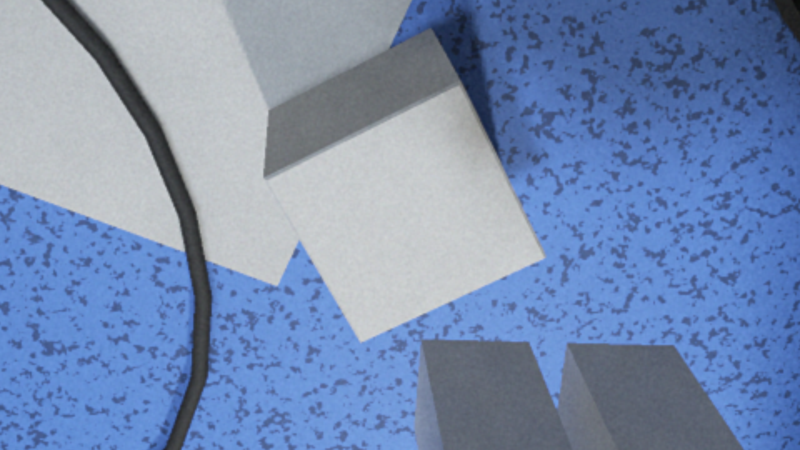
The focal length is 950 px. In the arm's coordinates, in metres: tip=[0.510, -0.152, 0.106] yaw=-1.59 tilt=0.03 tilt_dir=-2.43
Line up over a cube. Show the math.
Cube: at (395, 187)
Where the gripper would land: (449, 160)
Gap right in the picture ≈ -0.010 m
Gap up in the picture ≈ -0.006 m
Picture right, in the arm's axes = (cos(yaw), sin(yaw)) = (cos(-1.59), sin(-1.59)) = (-0.019, -1.000)
Picture up, in the arm's axes = (-sin(yaw), cos(yaw)) = (1.000, -0.019)
Move = gap right * picture right + gap up * picture up = -0.010 * (-0.019, -1.000) + (-0.006) * (1.000, -0.019) = (-0.006, 0.010) m
New position = tip + move = (0.510, -0.152) + (-0.006, 0.010) = (0.504, -0.142) m
Distance to move = sqrt((-0.006)^2 + 0.010^2) = 0.012 m
Lined up before moving (within 0.02 m)? 0.012 < 0.02, so yes
